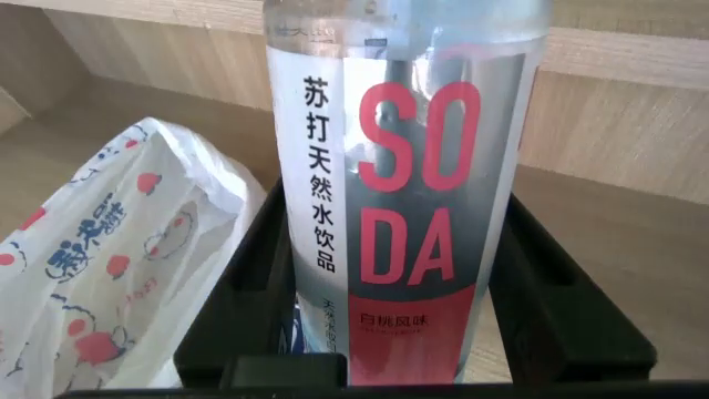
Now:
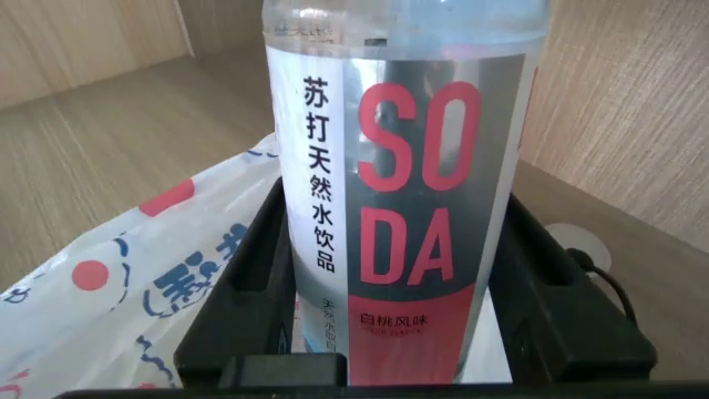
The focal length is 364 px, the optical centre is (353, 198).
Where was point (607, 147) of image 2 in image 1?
hidden
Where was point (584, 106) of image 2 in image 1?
hidden
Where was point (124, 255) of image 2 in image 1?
[18, 247]
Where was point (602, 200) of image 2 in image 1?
hidden
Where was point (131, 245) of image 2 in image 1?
[20, 244]
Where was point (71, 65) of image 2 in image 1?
out of view
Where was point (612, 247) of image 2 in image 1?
hidden
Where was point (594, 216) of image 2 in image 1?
hidden
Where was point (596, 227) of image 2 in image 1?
hidden
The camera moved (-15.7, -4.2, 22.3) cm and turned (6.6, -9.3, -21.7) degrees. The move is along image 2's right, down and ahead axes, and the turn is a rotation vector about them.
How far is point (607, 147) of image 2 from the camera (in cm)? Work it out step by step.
Same point in image 1: hidden, so can't triangulate
Depth ≈ 33.5 cm
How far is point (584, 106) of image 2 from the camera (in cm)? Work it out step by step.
Same point in image 1: hidden, so can't triangulate
Depth ≈ 33.4 cm
